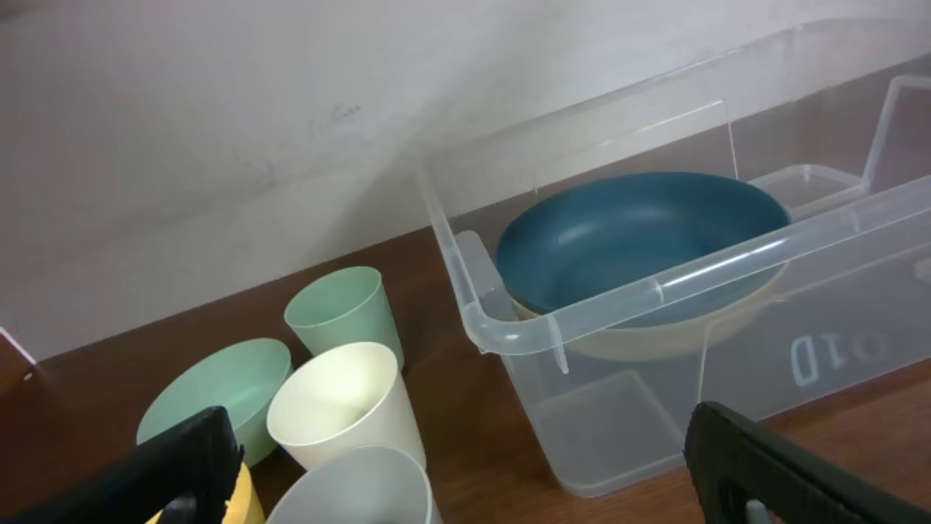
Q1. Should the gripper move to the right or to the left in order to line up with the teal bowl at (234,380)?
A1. Left

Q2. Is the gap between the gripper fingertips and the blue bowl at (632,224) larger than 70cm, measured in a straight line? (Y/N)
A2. N

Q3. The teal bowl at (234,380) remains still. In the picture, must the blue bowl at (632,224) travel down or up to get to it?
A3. Down

